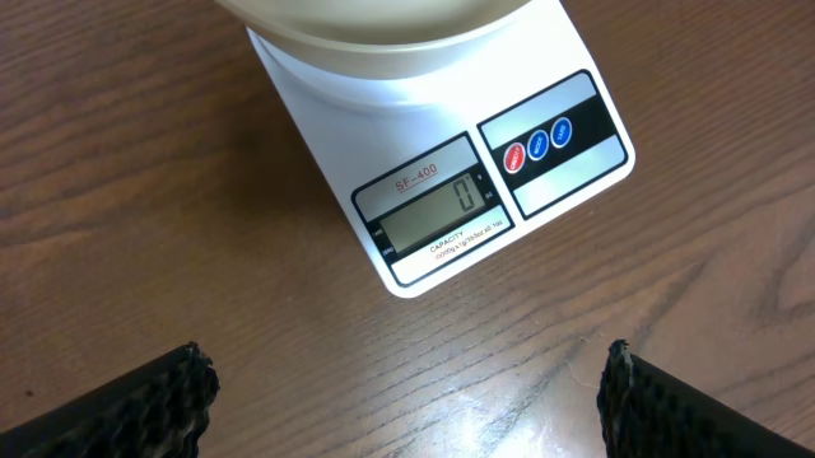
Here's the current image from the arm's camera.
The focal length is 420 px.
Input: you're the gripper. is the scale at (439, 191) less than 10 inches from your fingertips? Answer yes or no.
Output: Yes
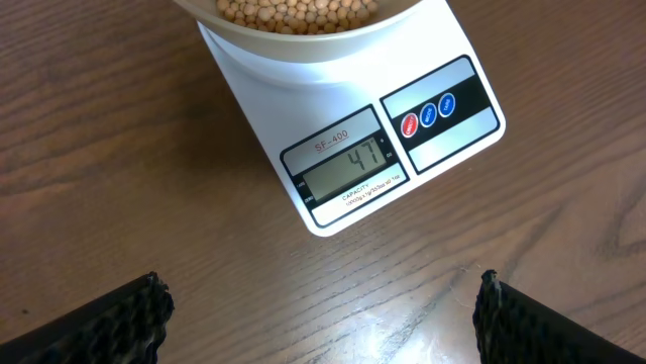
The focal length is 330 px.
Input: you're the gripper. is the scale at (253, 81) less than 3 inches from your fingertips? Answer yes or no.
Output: No
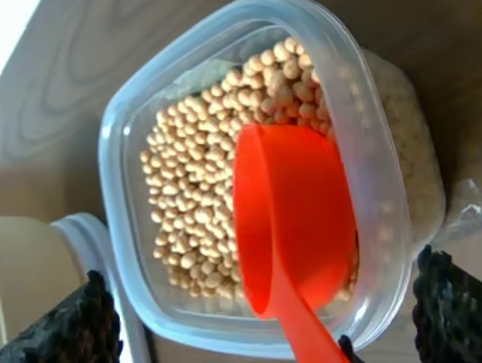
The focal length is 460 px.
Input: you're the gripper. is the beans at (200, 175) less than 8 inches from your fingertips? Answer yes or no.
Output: Yes
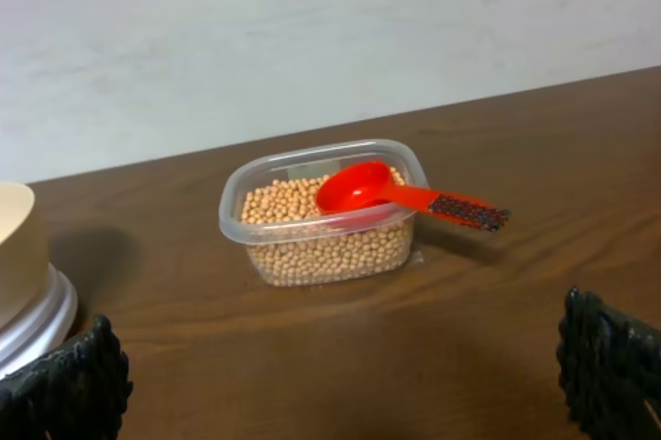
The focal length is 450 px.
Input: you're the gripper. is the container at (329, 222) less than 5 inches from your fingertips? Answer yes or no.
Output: No
